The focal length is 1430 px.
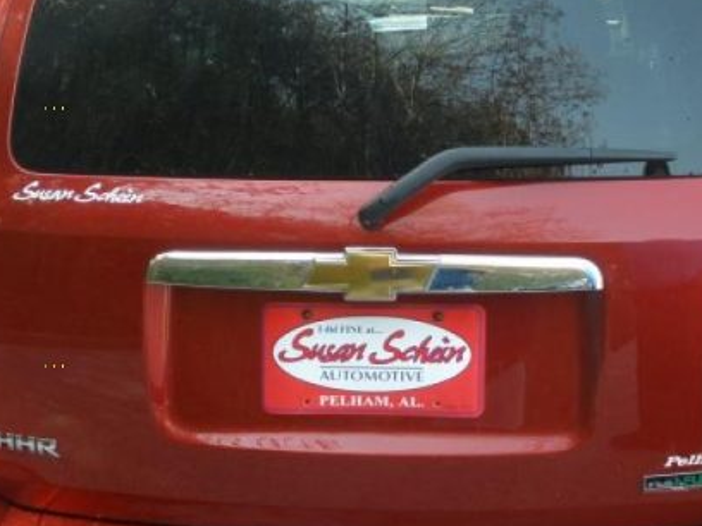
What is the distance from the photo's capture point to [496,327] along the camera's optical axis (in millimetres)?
2378

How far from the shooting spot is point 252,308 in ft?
7.90

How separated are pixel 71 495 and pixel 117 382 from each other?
0.78 feet

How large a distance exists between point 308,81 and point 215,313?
0.43m

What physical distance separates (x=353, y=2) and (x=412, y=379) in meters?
0.67

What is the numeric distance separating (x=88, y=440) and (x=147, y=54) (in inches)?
26.8

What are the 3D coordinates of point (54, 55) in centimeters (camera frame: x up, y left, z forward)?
(37, 52, 254)

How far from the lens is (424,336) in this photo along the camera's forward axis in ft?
7.78

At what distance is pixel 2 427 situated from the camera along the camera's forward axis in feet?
8.30

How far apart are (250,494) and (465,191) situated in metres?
0.64

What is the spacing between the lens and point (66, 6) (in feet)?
8.42

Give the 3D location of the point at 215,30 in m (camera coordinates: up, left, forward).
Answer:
(0.41, 0.24, 2.51)

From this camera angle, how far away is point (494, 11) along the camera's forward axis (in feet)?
8.23

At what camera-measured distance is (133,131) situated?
248 centimetres

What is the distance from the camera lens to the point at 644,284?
235 centimetres

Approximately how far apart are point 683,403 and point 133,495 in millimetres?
957

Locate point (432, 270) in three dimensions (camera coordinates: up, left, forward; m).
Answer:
(-0.01, -0.13, 2.32)

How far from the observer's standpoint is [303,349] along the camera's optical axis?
240 cm
